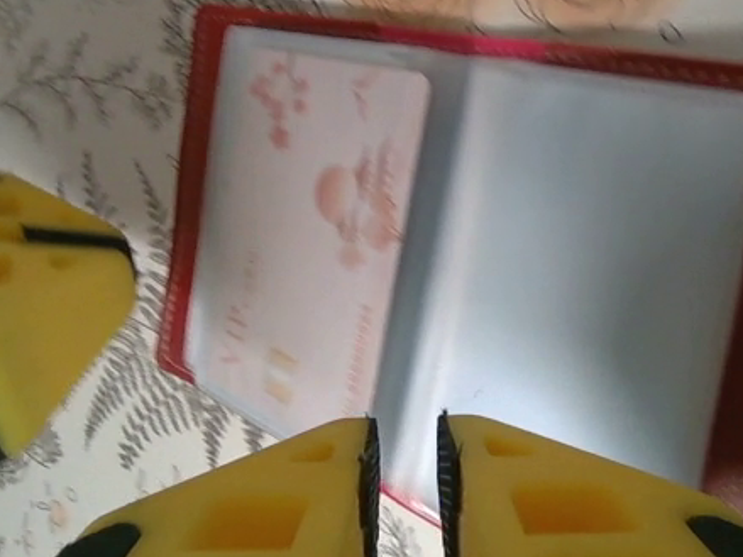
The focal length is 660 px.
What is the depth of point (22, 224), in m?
0.14
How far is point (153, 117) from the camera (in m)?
0.20
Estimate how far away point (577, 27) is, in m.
0.13
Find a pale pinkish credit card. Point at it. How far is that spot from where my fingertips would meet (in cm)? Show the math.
Where the fingertips would meet: at (409, 446), depth ≈ 9.3 cm
Pale pinkish credit card: at (319, 136), depth ≈ 14.7 cm
Forward = object depth - fingertip depth = 14.7 - 9.3 = 5.4 cm
Right of the fingertips ≈ -1.9 cm
Down from the fingertips ≈ -4.8 cm
Total distance = √(forward² + right² + down²) = √(5.4² + (-1.9)² + (-4.8)²) = 7.5 cm
